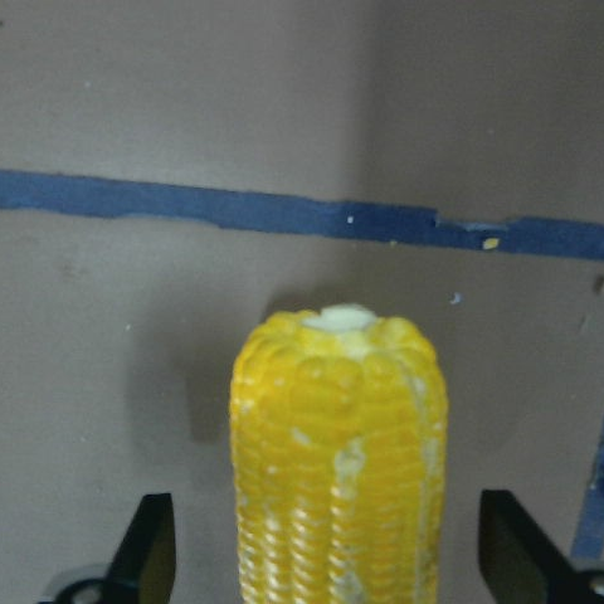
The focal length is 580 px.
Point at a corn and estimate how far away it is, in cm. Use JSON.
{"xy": [340, 399], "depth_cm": 11.8}
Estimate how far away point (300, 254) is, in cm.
15.3
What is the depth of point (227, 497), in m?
0.17
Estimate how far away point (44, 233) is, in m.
0.15
